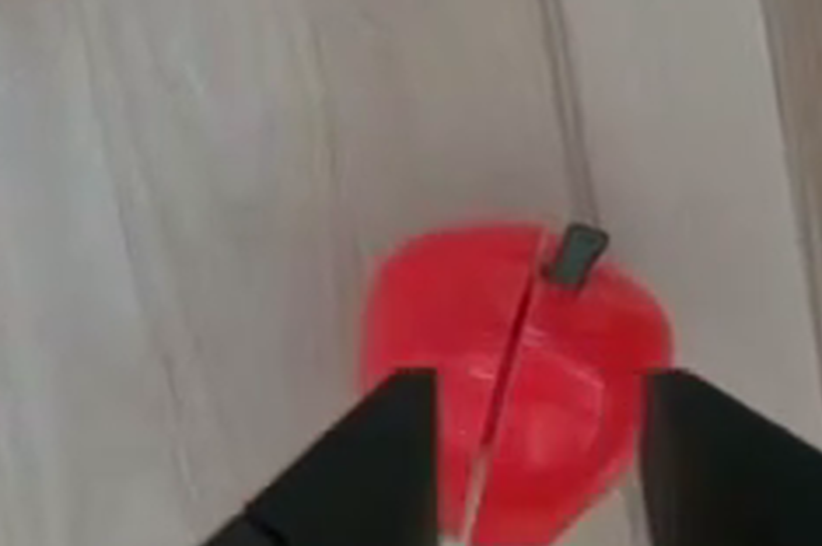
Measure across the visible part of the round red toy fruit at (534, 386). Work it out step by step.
Physical span ≈ 5.5 cm
Endpoints: (445, 227), (598, 499)
Span in pixels = √((598 − 445)² + (499 − 227)²) = 312 px
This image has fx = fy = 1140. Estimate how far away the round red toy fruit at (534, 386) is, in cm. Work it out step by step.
Distance = focal length × physical span ÷ span in pixels = 1140 × 5.5 ÷ 312 = 20.1 cm
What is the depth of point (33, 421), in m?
0.229
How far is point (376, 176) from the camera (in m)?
0.230
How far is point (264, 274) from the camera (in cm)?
23.0
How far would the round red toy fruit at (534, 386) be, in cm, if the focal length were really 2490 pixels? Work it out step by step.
Distance = focal length × physical span ÷ span in pixels = 2490 × 5.5 ÷ 312 = 43.9 cm
